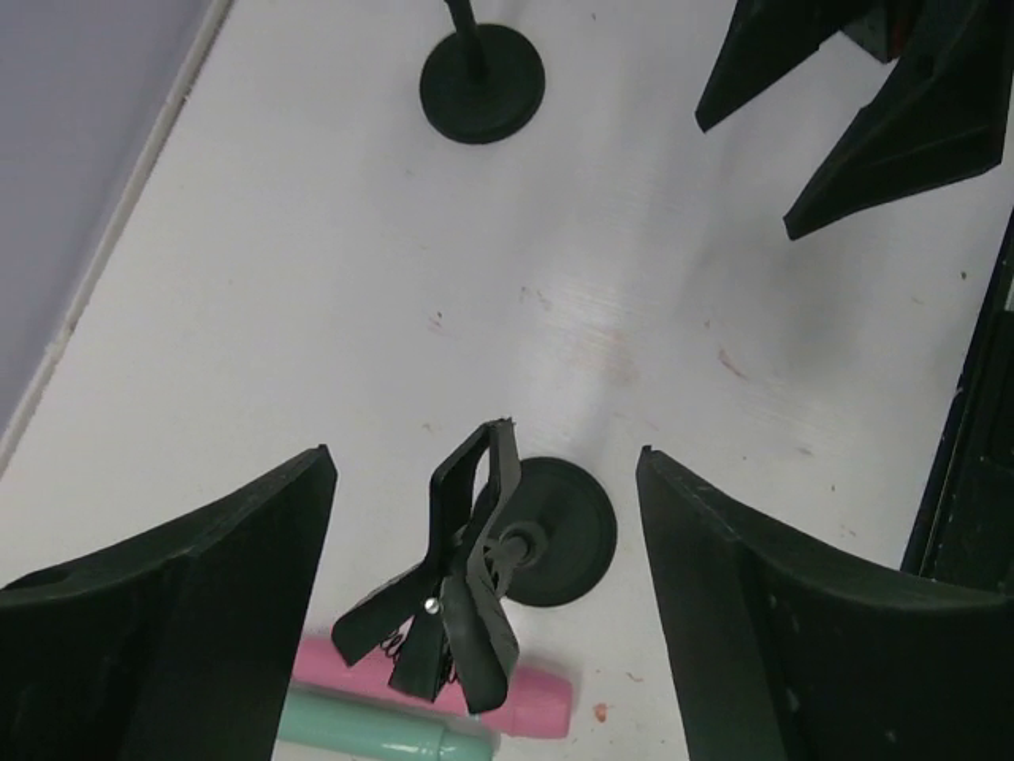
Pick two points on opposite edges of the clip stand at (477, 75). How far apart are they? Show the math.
True span ≈ 10.6 cm
Edge pixels: (428, 58), (540, 98)
Span in pixels = √((540 − 428)² + (98 − 58)²) = 119 px
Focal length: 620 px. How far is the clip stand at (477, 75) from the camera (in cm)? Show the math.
Distance = focal length × true span / span in pixels = 620 × 10.6 / 119 = 55.2 cm
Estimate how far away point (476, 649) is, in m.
0.16
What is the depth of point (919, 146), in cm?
24.3
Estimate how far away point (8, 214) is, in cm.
49.6
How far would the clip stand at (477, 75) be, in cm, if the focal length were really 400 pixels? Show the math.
Distance = focal length × true span / span in pixels = 400 × 10.6 / 119 = 35.6 cm
